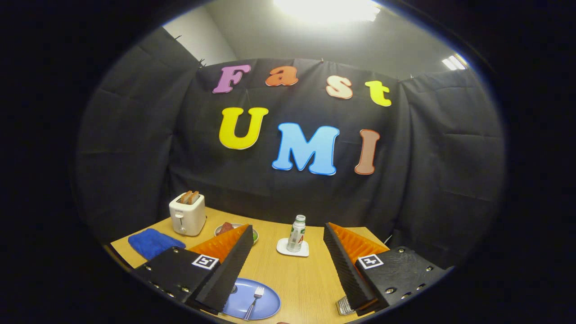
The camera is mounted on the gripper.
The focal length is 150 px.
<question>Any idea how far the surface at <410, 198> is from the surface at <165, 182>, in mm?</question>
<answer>1636 millimeters.</answer>
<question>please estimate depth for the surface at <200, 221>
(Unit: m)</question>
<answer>0.536 meters.</answer>
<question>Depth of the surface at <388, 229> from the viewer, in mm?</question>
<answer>709 millimeters.</answer>
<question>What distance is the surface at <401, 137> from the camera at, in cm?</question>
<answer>65.8 centimeters.</answer>
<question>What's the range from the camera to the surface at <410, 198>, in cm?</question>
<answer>61.6 centimeters.</answer>
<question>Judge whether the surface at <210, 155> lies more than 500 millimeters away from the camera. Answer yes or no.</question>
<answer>Yes.</answer>
